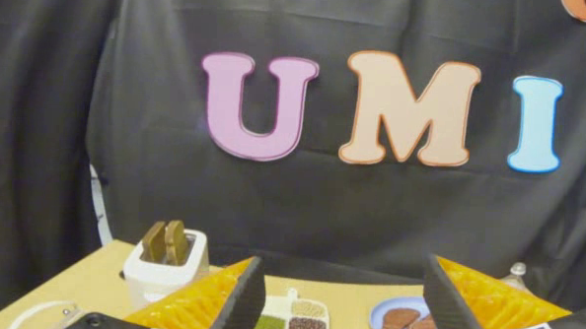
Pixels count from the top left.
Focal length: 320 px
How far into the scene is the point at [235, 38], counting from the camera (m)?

0.762 m or so.

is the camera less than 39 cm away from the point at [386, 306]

no

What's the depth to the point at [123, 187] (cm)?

Roughly 90.0 cm.

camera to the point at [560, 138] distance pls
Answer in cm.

Depth: 68.7 cm.

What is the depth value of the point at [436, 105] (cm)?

Approximately 74.4 cm.

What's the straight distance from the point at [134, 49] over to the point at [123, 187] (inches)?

Best guess: 18.1 in.

